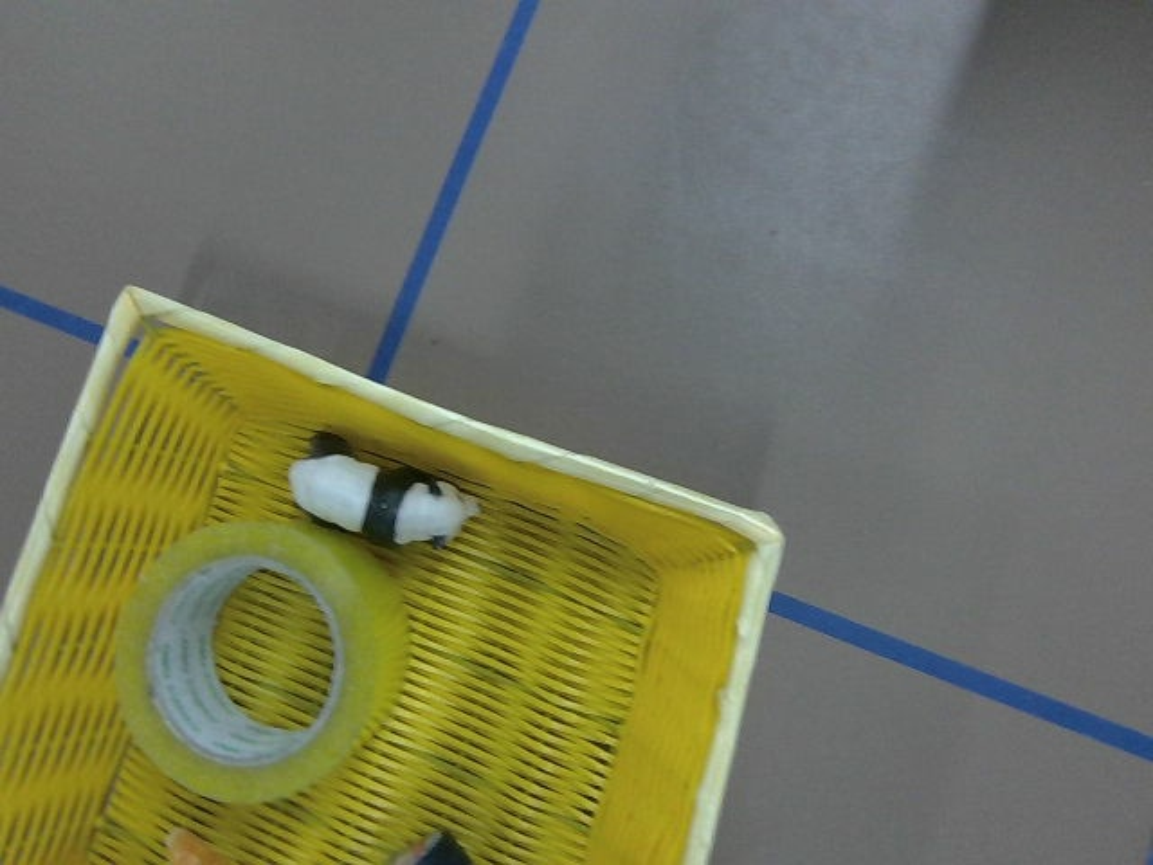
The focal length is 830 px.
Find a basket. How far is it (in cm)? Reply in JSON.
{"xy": [562, 725], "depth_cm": 36.2}
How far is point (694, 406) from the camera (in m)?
0.378
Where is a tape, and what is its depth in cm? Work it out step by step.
Pixel: (229, 757)
Edges: (118, 663), (404, 663)
Span in pixels = 404 - 118 = 286 px
True span: about 11.0 cm
Distance from the camera = focal length * true span / span in pixels = 830 * 11.0 / 286 = 31.9 cm
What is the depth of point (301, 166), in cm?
40.7
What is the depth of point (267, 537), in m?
0.325
